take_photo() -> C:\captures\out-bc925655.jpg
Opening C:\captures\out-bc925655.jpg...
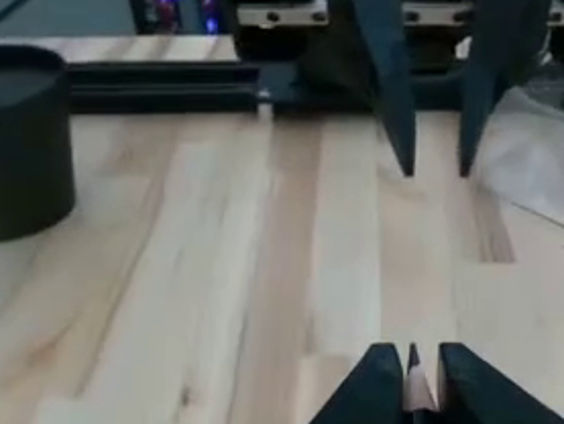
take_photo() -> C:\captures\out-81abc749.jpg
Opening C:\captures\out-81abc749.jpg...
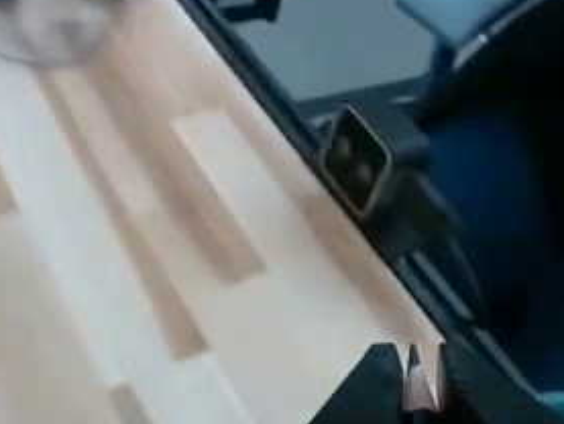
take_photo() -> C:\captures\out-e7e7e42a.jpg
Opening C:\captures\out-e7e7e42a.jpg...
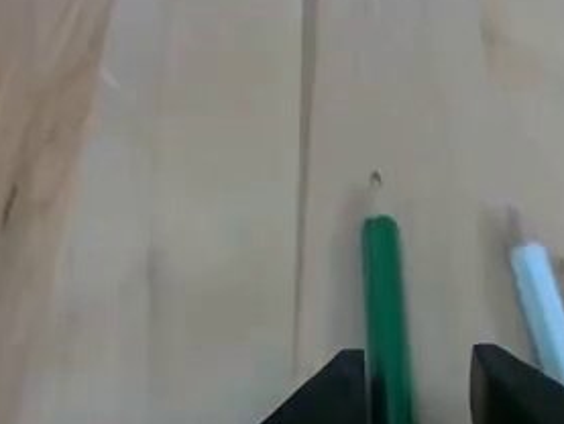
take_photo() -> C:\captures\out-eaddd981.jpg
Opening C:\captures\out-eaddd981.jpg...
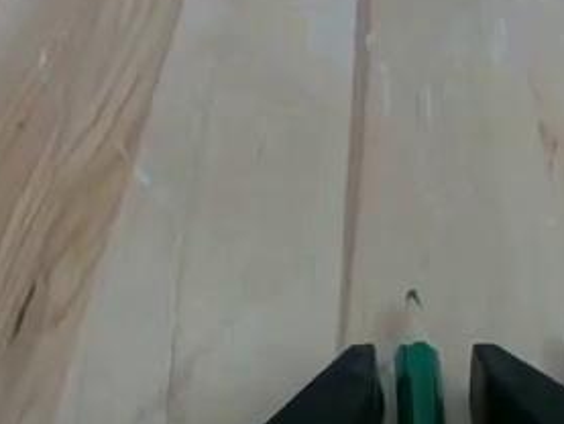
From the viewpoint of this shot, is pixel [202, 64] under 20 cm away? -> Yes
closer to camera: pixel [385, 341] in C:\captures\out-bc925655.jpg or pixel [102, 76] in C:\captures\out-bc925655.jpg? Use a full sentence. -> Between pixel [385, 341] in C:\captures\out-bc925655.jpg and pixel [102, 76] in C:\captures\out-bc925655.jpg, the one more in the foreground is pixel [385, 341] in C:\captures\out-bc925655.jpg.
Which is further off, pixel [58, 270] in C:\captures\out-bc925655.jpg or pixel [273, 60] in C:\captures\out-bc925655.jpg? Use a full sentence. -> Out of pixel [58, 270] in C:\captures\out-bc925655.jpg and pixel [273, 60] in C:\captures\out-bc925655.jpg, the one further from the camera is pixel [58, 270] in C:\captures\out-bc925655.jpg.
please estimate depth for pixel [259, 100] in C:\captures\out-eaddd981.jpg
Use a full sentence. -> The estimated depth of pixel [259, 100] in C:\captures\out-eaddd981.jpg from the camera is 10.3 cm.
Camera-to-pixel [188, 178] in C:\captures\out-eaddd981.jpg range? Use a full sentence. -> The z-distance from the camera to pixel [188, 178] in C:\captures\out-eaddd981.jpg is 9.4 cm.
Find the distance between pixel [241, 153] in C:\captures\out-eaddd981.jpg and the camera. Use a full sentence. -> Seen from the camera, pixel [241, 153] in C:\captures\out-eaddd981.jpg lies at a depth of 9.7 cm.
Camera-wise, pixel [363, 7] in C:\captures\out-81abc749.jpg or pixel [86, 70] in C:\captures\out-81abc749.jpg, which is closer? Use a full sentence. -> Of pixel [363, 7] in C:\captures\out-81abc749.jpg and pixel [86, 70] in C:\captures\out-81abc749.jpg, the camera is closer to pixel [86, 70] in C:\captures\out-81abc749.jpg.
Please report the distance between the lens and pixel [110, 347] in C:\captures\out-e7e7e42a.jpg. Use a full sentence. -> The depth of pixel [110, 347] in C:\captures\out-e7e7e42a.jpg is 11.6 cm.
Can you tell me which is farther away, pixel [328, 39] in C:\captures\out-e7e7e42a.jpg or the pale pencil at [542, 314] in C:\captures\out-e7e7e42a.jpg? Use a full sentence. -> Between pixel [328, 39] in C:\captures\out-e7e7e42a.jpg and the pale pencil at [542, 314] in C:\captures\out-e7e7e42a.jpg, the object deeper in the scene is pixel [328, 39] in C:\captures\out-e7e7e42a.jpg.
